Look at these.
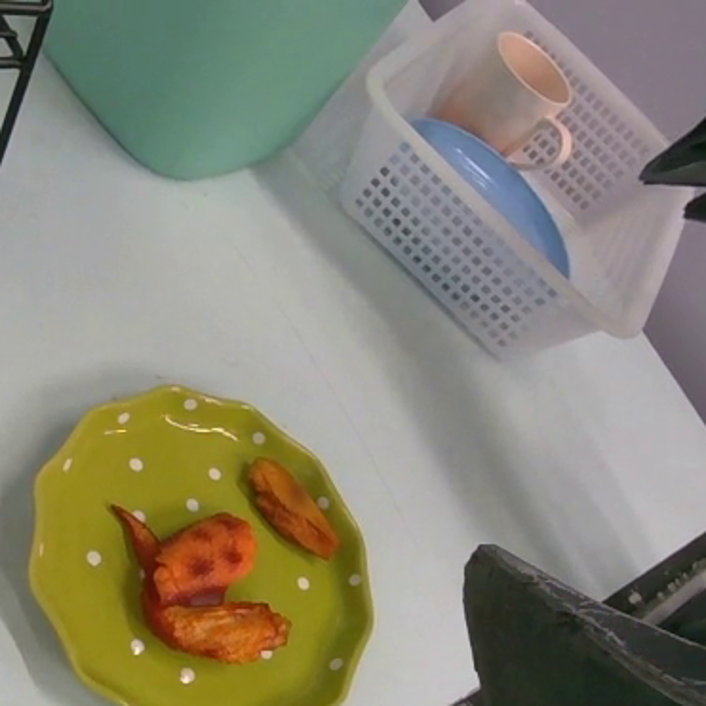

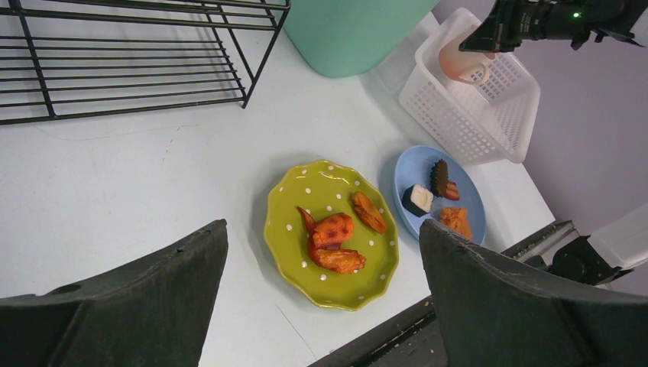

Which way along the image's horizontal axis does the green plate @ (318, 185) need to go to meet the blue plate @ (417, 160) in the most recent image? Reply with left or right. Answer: right
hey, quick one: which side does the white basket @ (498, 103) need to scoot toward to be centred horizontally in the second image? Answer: left
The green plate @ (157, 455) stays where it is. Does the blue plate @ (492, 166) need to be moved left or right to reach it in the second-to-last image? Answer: left
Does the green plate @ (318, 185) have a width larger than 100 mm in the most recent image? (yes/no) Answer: Yes.
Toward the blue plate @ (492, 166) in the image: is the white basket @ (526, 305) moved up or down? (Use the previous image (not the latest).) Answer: up
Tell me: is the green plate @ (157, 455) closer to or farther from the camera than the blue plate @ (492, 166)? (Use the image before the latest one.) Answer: closer
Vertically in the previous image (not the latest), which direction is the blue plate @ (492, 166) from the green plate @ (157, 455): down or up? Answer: up
